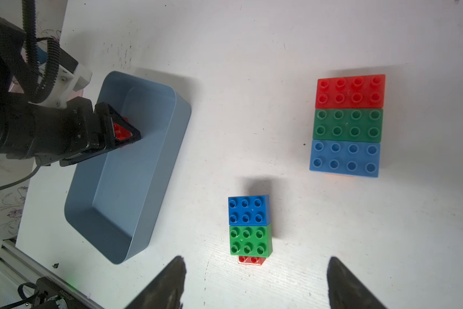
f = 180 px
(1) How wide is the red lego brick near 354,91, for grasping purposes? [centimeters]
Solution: 3.2 centimeters
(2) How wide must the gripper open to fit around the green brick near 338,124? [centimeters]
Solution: 3.1 centimeters
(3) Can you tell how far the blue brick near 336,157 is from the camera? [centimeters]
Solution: 18.7 centimeters
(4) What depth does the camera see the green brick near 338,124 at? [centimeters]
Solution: 19.0 centimeters
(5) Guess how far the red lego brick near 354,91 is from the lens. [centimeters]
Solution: 19.0 centimeters
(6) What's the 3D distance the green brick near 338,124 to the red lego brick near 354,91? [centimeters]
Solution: 3.6 centimeters
